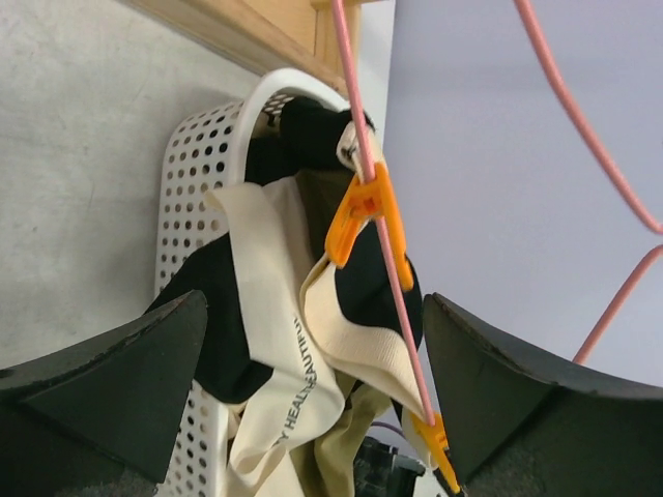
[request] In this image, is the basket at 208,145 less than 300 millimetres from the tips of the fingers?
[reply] yes
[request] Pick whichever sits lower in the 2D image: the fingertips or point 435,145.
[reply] the fingertips
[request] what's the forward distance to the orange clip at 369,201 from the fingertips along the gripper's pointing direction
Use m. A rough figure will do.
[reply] 0.04 metres
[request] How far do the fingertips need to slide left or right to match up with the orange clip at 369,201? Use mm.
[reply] 21 millimetres to the right
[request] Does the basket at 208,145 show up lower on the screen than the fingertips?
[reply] no
